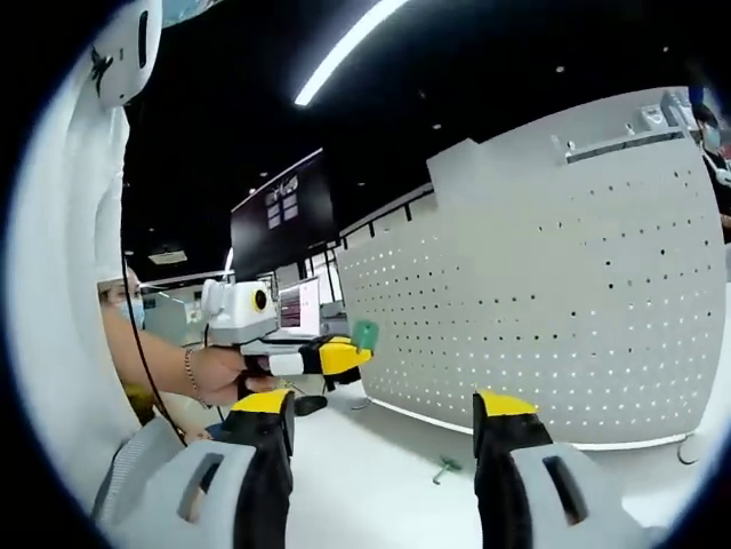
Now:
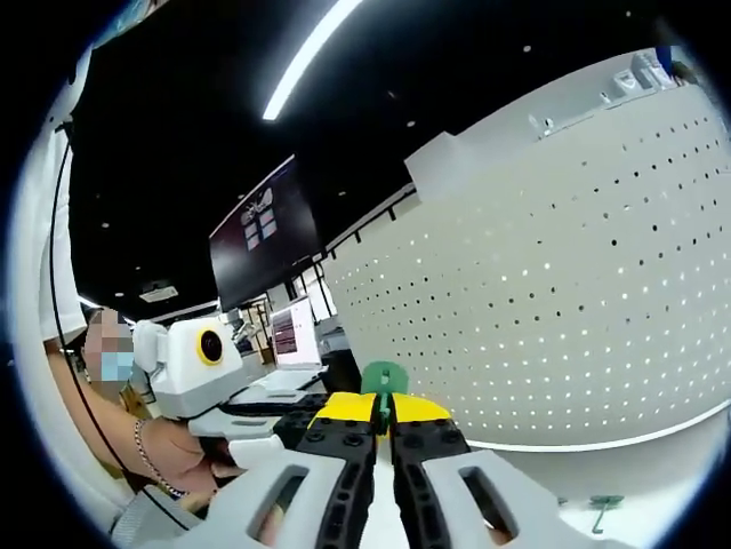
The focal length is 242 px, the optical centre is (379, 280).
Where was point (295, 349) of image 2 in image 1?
[298, 324]
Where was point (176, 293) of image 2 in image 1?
[185, 258]
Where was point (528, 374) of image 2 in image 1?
[488, 365]
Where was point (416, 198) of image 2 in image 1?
[433, 199]
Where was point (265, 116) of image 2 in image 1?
[297, 101]
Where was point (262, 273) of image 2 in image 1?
[278, 251]
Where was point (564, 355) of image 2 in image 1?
[519, 353]
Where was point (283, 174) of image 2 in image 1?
[310, 165]
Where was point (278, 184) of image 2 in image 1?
[303, 173]
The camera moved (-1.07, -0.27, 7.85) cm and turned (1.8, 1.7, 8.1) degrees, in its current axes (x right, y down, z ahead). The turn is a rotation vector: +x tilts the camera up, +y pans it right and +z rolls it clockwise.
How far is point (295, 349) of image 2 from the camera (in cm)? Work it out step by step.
In image 1: (298, 324)
Lens distortion: small
Corrected for the turn = (298, 324) rotated by (-1.8, -1.7, -8.1) degrees = (297, 344)
Disparity in y = 344 - 349 = -5 px, too small to triangulate
Depth by eye ≈ 80.3 cm
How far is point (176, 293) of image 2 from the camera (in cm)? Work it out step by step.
In image 1: (185, 258)
Lens distortion: too large to triangulate
Depth by eye ≈ 409.4 cm
